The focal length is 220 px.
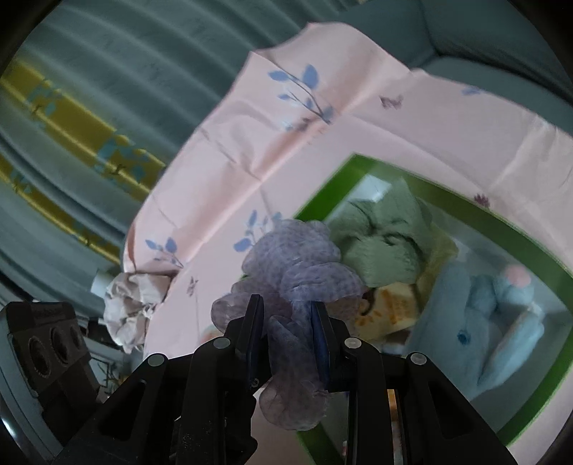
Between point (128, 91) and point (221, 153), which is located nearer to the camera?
point (221, 153)

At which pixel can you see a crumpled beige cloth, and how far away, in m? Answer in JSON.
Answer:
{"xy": [132, 304], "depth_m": 0.589}

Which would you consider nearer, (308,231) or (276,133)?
(308,231)

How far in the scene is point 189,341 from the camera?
39.8 centimetres

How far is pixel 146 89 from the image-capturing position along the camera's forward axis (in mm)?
615

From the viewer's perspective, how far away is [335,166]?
339 millimetres

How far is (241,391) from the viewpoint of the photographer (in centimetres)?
6.4

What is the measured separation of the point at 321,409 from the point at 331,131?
1.481ft

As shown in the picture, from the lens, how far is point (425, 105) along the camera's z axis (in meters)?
0.268

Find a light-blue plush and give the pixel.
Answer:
(483, 322)

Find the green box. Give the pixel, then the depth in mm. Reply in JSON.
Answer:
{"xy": [322, 193], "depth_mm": 226}

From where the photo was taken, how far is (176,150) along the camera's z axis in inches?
33.34

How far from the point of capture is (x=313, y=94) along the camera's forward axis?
1.279 feet

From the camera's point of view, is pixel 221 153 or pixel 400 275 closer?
pixel 400 275

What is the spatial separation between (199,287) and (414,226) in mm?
462

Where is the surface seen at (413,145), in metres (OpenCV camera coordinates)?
(0.182, -0.141, 0.253)

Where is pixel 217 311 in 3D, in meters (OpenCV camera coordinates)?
(-0.037, 0.037, 0.115)

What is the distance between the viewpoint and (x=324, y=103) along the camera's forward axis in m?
0.406

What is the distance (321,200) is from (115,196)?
1.093m

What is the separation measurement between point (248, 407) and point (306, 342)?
4.2 centimetres

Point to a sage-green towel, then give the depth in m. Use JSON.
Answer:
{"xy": [383, 243], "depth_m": 0.117}
